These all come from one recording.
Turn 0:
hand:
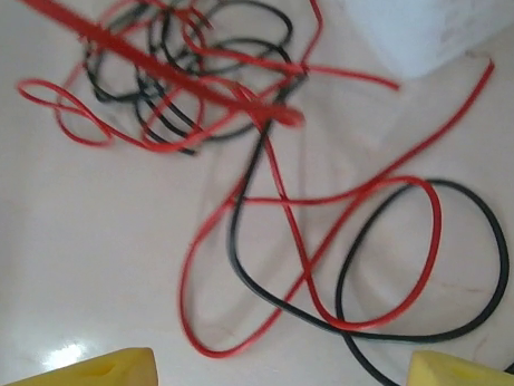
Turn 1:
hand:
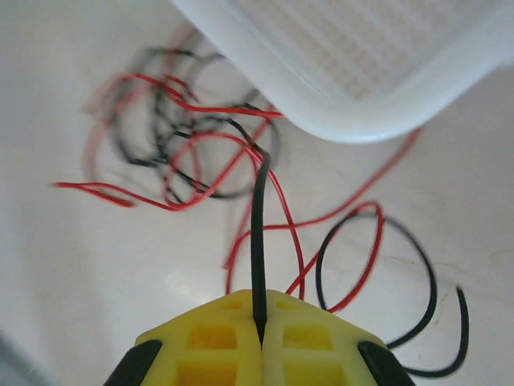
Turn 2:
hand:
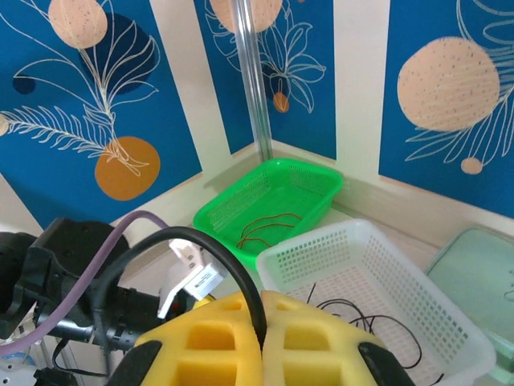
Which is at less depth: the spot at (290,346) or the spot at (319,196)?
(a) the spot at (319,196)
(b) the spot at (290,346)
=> (b)
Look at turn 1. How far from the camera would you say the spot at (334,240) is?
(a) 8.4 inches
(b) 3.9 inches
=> (a)
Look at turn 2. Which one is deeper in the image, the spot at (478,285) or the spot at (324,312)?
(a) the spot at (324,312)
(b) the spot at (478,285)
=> (b)
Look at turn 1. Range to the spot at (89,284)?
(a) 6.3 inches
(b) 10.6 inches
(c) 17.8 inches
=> (b)
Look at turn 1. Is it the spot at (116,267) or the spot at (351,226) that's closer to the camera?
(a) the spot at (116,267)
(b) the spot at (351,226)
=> (b)
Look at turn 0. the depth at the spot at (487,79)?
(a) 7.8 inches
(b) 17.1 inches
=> (a)
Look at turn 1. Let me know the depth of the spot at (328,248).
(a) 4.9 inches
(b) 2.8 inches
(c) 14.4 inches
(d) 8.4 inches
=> (d)
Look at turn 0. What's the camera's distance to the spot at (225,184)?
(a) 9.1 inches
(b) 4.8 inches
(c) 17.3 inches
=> (a)
